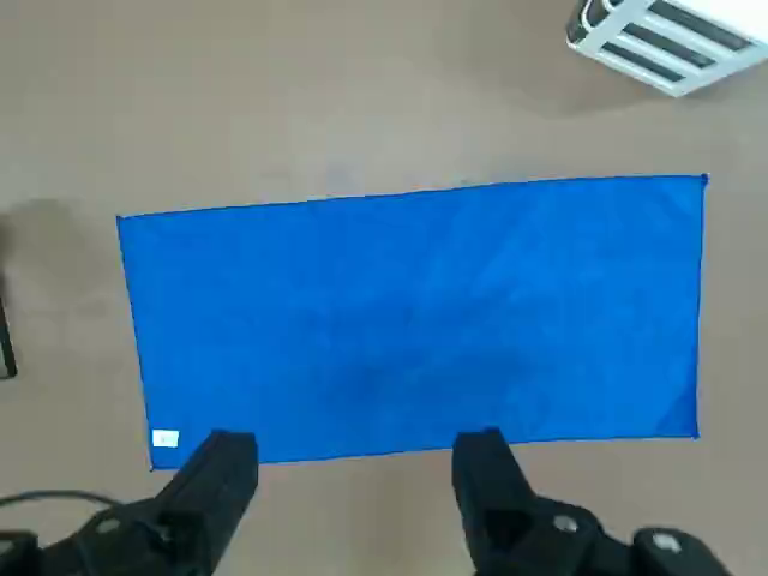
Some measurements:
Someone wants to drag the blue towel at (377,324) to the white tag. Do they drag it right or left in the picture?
left
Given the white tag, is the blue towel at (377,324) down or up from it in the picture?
up
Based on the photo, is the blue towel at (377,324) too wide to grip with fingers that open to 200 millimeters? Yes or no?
yes
